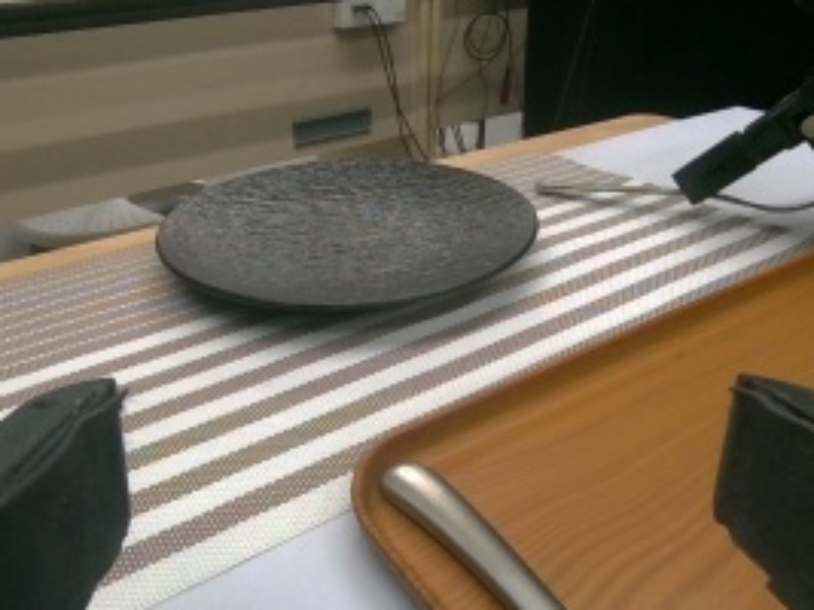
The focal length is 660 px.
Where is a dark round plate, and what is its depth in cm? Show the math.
Pixel: (327, 236)
Opposite edges: (160, 234), (535, 234)
Span in the image = 535 − 160 = 375 px
True span ≈ 19.6 cm
Distance from the camera = focal length × true span ÷ span in the image = 660 × 19.6 ÷ 375 = 34.5 cm
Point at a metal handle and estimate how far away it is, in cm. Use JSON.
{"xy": [416, 489], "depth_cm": 20.9}
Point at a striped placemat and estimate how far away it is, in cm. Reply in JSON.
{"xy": [269, 391], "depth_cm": 27.0}
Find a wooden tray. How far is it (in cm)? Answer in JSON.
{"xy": [577, 452], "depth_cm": 22.8}
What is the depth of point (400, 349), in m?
0.293
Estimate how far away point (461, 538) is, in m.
0.193
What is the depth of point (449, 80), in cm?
165.4
